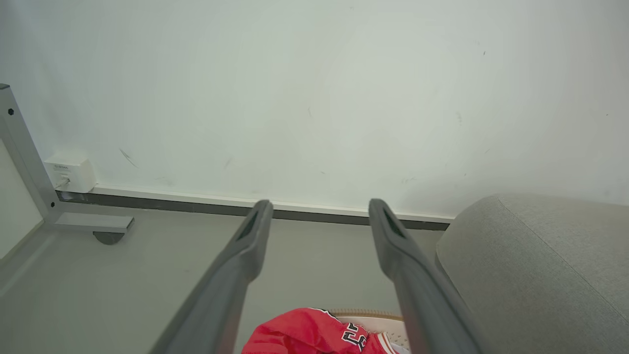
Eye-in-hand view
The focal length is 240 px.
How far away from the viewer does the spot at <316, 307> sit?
Approximately 59.2 centimetres.
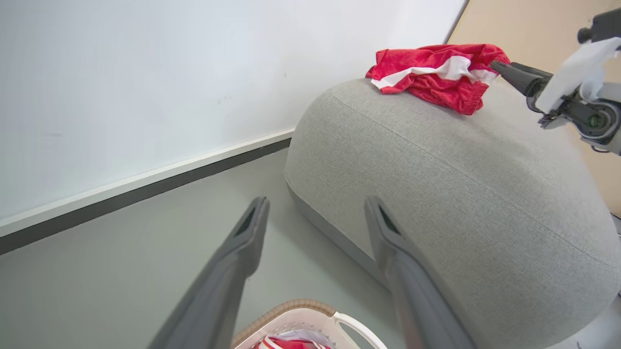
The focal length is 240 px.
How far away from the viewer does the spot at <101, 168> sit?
Approximately 43.6 centimetres.
